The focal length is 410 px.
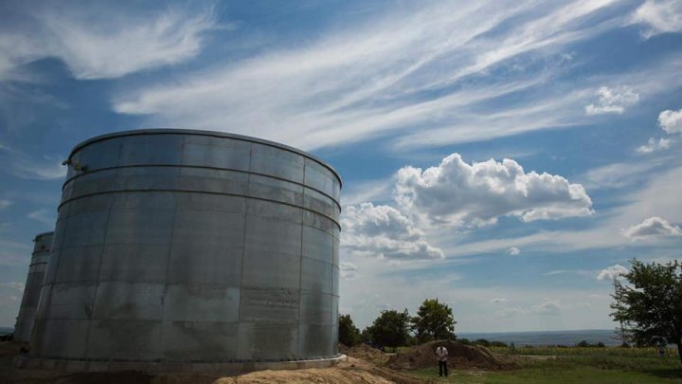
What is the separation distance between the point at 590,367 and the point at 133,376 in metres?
29.4

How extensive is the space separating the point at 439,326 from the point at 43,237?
4904 cm

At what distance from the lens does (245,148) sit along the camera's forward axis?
62.6 ft

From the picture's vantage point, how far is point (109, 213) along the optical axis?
17.8 m

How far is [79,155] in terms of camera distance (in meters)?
20.6

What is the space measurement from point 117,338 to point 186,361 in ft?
9.15

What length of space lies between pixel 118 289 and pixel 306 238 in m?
8.37

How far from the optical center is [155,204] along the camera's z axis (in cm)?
1747

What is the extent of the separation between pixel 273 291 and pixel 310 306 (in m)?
2.41

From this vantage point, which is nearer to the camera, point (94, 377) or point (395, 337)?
point (94, 377)

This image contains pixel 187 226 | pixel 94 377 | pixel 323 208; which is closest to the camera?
pixel 94 377

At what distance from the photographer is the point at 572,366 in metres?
28.5

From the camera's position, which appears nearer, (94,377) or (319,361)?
(94,377)

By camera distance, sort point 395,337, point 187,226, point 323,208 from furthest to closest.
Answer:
point 395,337
point 323,208
point 187,226

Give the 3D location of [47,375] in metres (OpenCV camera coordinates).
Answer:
(-10.74, 6.73, 15.03)

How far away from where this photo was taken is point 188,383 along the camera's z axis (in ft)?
47.2

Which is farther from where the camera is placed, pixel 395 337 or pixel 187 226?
pixel 395 337

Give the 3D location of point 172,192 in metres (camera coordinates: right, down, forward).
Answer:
(-7.22, 0.04, 17.61)

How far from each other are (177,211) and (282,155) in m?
5.59

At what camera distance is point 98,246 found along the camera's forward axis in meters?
17.4

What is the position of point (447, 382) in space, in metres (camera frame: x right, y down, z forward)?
(5.74, 10.26, 22.11)

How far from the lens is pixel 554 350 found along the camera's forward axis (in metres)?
54.5

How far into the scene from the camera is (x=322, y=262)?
21.4 meters
